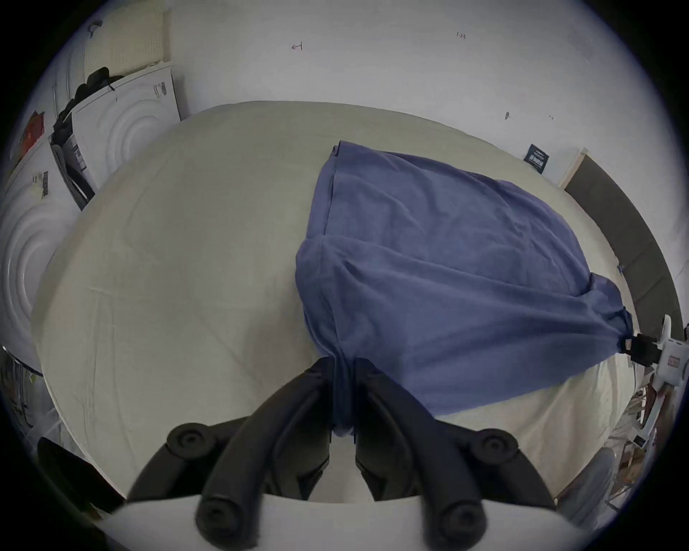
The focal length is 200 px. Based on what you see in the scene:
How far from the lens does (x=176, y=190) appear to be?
0.752ft

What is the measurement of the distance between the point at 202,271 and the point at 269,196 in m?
0.12

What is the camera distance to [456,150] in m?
0.43

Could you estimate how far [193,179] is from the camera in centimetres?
24.5

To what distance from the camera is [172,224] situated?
19.1 centimetres

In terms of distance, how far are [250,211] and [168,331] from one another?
0.499ft

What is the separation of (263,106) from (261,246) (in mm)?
789

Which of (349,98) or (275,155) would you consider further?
(349,98)

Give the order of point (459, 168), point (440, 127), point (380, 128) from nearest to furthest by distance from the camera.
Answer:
point (459, 168)
point (380, 128)
point (440, 127)

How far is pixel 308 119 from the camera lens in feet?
1.41

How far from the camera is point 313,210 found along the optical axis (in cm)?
21.4

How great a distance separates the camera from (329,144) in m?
0.33

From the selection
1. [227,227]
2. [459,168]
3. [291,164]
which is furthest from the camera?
[459,168]

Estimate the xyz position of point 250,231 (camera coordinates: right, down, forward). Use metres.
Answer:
(-0.097, -0.046, 0.191)

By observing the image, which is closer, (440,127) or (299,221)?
(299,221)

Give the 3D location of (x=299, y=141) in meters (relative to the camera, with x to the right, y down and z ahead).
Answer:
(-0.088, -0.258, 0.328)

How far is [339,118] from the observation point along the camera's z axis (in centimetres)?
45.8

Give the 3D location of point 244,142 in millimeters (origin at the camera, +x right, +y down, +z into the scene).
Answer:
(-204, -274, 324)

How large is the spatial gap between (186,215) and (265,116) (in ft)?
1.59

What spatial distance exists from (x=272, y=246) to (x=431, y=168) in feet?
0.91

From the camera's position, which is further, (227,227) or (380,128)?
(380,128)

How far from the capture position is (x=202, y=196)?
0.22 m

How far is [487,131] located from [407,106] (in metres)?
0.42
